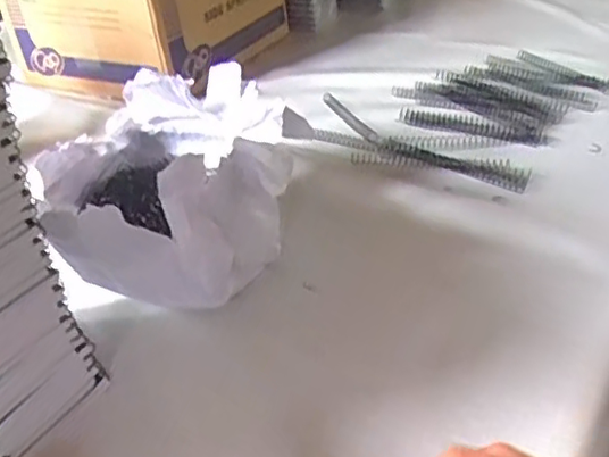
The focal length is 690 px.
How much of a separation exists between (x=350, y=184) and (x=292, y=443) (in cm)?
31.4

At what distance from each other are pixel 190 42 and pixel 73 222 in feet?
1.56

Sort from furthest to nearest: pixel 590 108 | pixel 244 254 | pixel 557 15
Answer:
1. pixel 557 15
2. pixel 590 108
3. pixel 244 254

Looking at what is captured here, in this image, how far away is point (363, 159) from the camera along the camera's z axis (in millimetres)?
719

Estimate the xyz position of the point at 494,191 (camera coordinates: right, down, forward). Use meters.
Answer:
(0.180, -0.035, 0.649)

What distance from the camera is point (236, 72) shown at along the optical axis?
0.64 meters

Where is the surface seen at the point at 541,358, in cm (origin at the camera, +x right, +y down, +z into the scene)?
(16.1, 8.9, 46.6)

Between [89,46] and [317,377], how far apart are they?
23.94 inches

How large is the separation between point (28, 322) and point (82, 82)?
57.0 cm

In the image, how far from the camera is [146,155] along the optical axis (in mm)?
668

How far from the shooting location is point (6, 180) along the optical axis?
1.304ft

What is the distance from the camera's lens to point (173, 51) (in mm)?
875

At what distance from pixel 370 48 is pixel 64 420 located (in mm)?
667

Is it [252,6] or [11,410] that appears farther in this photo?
[252,6]

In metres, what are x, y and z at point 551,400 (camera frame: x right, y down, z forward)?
(0.160, 0.112, 0.443)

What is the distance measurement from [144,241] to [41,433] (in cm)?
14.3

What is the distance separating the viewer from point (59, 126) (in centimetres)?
88.4

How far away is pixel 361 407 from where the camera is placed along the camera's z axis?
18.21 inches

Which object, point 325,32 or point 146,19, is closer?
point 146,19

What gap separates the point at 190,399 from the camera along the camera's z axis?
481mm

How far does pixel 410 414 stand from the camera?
1.480ft

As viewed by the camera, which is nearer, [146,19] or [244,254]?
[244,254]

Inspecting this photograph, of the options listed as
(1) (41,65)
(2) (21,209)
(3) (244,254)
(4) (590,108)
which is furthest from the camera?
(1) (41,65)
